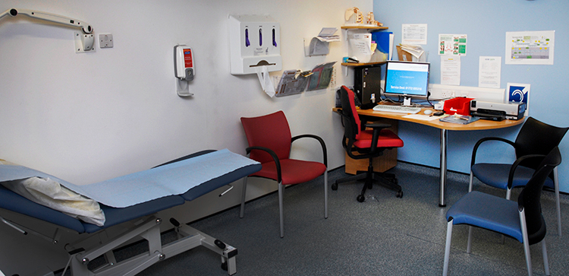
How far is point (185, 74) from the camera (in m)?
2.865
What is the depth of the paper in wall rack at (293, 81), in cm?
368.2
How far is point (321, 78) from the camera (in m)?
3.939
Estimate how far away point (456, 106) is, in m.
3.703
